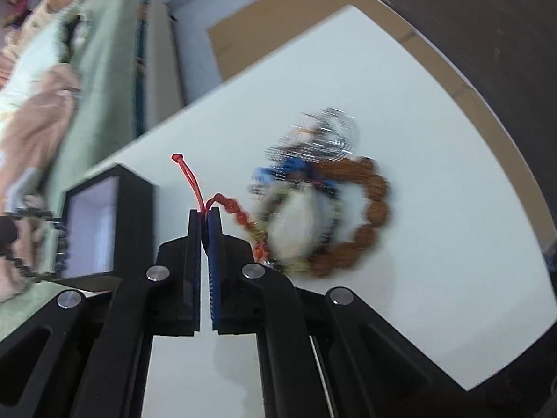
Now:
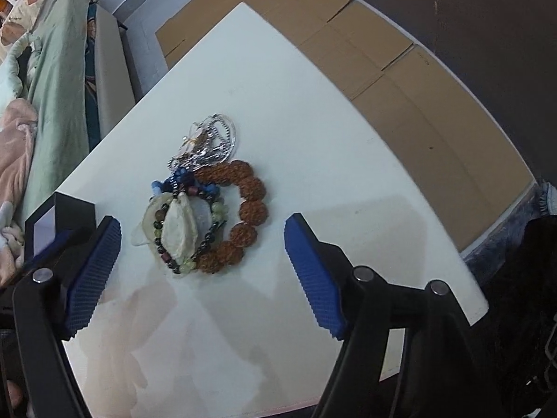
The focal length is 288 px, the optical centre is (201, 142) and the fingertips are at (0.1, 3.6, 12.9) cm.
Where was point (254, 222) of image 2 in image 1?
[377, 225]
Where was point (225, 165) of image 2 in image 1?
[349, 161]
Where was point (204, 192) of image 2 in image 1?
[325, 186]
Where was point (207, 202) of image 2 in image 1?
[329, 197]
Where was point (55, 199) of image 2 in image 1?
[116, 174]
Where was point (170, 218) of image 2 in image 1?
[291, 211]
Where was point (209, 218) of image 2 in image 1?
[330, 216]
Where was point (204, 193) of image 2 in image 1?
[326, 187]
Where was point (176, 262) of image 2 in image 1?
[282, 263]
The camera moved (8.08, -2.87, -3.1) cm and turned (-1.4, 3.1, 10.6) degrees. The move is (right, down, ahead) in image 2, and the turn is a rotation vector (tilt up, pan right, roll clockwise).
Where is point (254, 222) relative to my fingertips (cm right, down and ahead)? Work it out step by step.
Same point in image 1: (377, 225)
Lens distortion: too large to triangulate
Depth by eye ≈ 19.9 cm
Right of the camera ≈ 3.8 cm
Down from the camera ≈ 5.8 cm
Offset = (right, down, depth) − fingertips = (3.8, 5.8, 19.9) − (0.1, 3.6, 12.9) = (3.7, 2.2, 7.0) cm
Is that point where the fingertips would close? no
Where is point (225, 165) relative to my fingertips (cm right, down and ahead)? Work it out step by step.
Same point in image 1: (349, 161)
Lens distortion: too large to triangulate
Depth by eye ≈ 22.6 cm
Right of the camera = (x − centre x) × depth / focal length = (225 − 201) × 22.6 / 288 = 1.9 cm
Down from the camera = (y − centre y) × depth / focal length = (165 − 142) × 22.6 / 288 = 1.8 cm
Offset = (right, down, depth) − fingertips = (1.9, 1.8, 22.6) − (0.1, 3.6, 12.9) = (1.8, -1.8, 9.7) cm
Is that point where the fingertips would close? no
